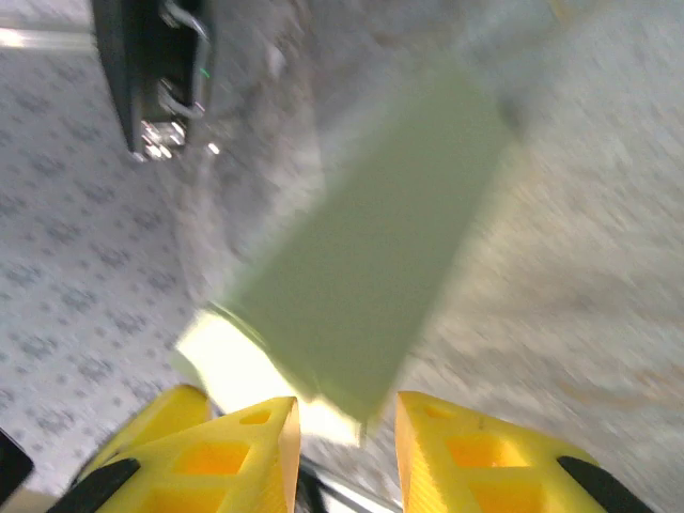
Which is at less depth: the spot at pixel 24,148 or the spot at pixel 523,213? Reply in plain English.

I'd say the spot at pixel 523,213.

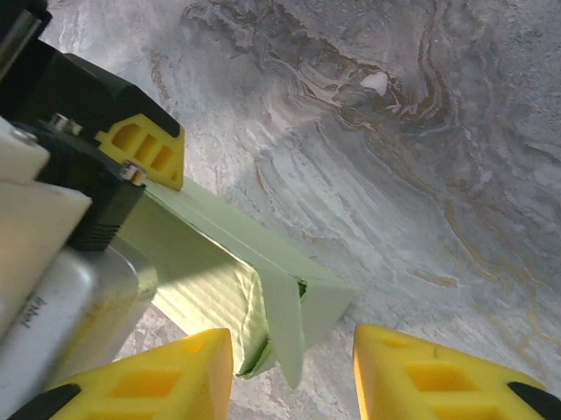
Which is at less depth: the spot at pixel 146,334 or the spot at pixel 260,82? Reply in plain English.

I'd say the spot at pixel 146,334.

